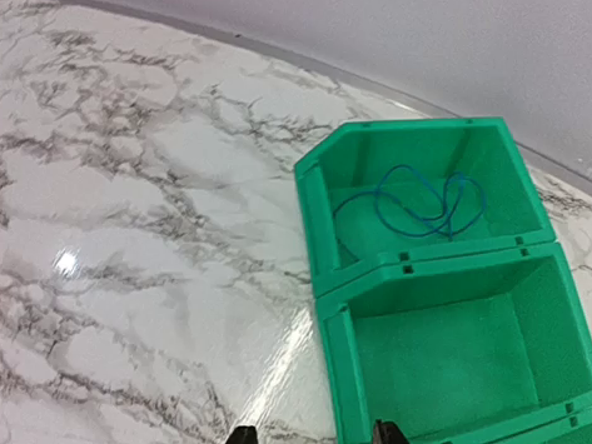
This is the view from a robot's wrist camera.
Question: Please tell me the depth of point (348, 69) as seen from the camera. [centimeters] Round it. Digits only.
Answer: 47

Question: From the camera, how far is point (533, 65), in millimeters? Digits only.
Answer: 355

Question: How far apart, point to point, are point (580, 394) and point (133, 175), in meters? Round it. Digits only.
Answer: 0.42

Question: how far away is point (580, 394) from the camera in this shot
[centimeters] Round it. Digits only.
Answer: 24

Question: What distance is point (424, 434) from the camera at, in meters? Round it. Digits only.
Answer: 0.28

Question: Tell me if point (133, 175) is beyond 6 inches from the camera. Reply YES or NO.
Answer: YES

